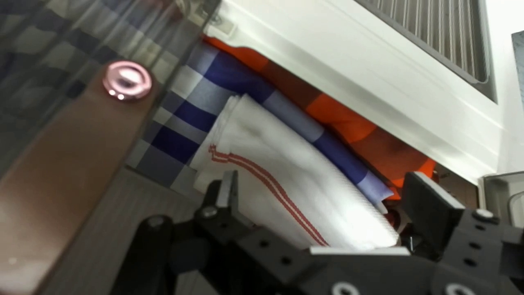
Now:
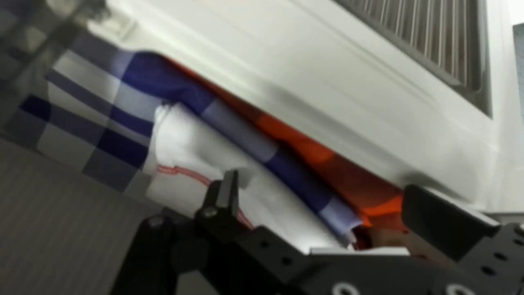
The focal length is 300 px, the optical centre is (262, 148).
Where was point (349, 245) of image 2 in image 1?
[382, 215]
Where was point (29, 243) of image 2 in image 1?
[86, 232]
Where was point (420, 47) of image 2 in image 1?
[435, 47]
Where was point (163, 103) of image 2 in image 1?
[233, 94]
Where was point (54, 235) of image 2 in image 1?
[107, 225]
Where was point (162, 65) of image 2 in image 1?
[235, 64]
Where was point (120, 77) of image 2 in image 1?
[203, 73]
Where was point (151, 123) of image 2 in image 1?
[214, 114]
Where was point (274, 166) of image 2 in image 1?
[320, 146]
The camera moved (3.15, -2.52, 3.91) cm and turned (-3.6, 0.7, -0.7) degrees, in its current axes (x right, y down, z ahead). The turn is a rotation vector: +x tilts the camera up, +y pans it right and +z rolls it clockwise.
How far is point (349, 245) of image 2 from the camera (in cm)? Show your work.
Match in image 1: (382, 215)
Lens distortion: small
Without the rotation = (382, 215) rotated by (3.6, -0.7, 0.7) degrees = (376, 197)
Shift in y = 197 − 245 = -48 px
Pixels from centre = 197 − 148 = 49 px
Depth = (focal length × move down − pixels from centre × move ahead) / shift = (300 × (-2.52) − 49 × 3.91) / (-48) = (-756 − 191.59) / (-48) = -947.59 / (-48) = 19.7 cm
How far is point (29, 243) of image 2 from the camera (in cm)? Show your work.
Match in image 1: (86, 232)
Lens distortion: small
Without the rotation = (86, 232) rotated by (3.6, -0.7, 0.7) degrees = (83, 210)
Shift in x = 83 − 29 = 54 px
Pixels from centre = 83 − 262 = -179 px
Depth = (focal length × move right − pixels from centre × move ahead) / shift = (300 × 3.15 − (-179) × 3.91) / 54 = (945 − (-699.89)) / 54 = 1644.89 / 54 = 30.5 cm
